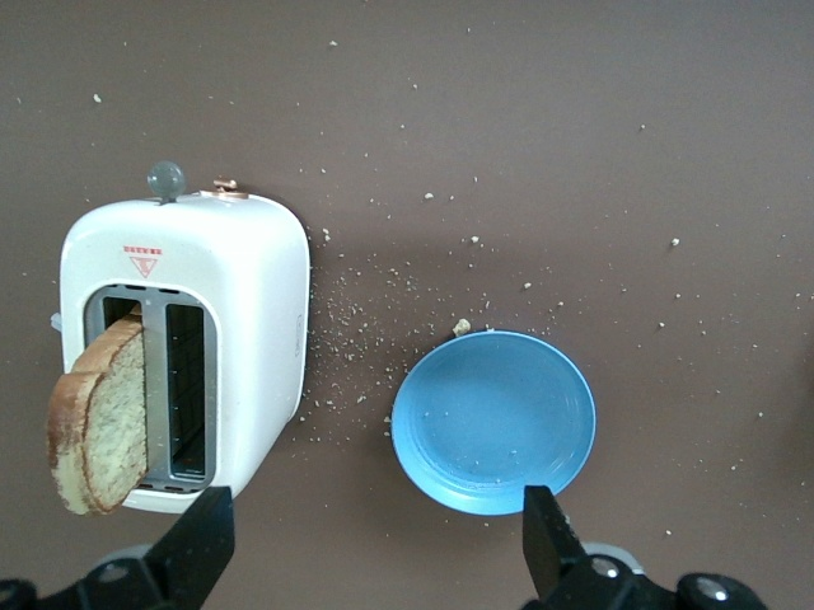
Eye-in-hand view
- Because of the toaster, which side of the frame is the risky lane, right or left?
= left
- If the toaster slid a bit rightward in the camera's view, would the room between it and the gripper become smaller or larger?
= smaller
